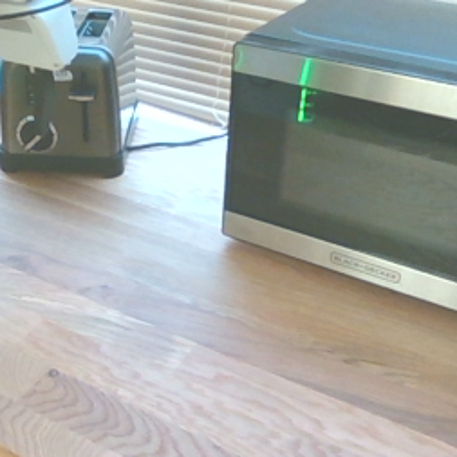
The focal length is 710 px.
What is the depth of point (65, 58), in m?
0.720
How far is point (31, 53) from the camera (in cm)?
73.0
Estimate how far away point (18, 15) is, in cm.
71.1
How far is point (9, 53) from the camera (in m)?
0.747
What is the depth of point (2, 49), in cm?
74.9
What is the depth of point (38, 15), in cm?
68.4
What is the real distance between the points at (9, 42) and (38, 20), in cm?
6.2
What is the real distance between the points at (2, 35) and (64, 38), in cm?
7.2
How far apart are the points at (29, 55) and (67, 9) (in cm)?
6.2
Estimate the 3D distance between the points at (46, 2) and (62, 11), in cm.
2.0
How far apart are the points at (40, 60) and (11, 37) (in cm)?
3.8
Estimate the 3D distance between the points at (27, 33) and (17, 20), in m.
0.017
